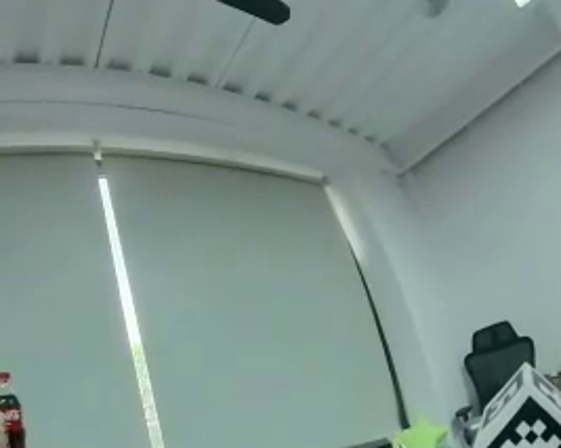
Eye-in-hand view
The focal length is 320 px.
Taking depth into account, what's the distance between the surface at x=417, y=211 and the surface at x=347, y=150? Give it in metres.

0.90m.

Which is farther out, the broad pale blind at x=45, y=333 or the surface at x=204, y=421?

The surface at x=204, y=421.

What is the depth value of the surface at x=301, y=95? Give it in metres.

2.45m.

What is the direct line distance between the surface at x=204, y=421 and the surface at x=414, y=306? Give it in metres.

1.70m.

